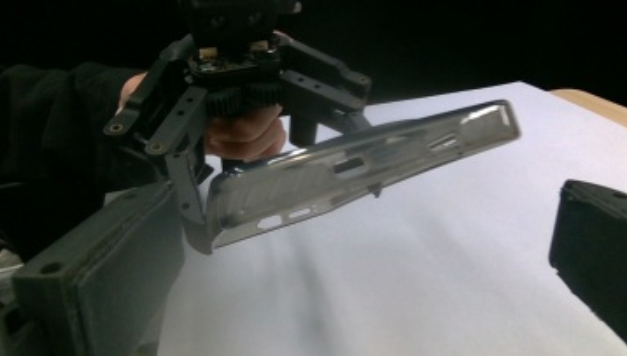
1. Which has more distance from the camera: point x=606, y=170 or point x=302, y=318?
point x=606, y=170
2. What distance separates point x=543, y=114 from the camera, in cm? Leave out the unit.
46.8
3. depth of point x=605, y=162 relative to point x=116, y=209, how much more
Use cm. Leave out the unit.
29.7
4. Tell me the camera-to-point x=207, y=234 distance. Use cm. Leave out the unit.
14.0
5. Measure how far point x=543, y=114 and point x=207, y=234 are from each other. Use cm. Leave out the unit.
47.7
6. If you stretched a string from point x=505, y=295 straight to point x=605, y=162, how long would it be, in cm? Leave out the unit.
22.5
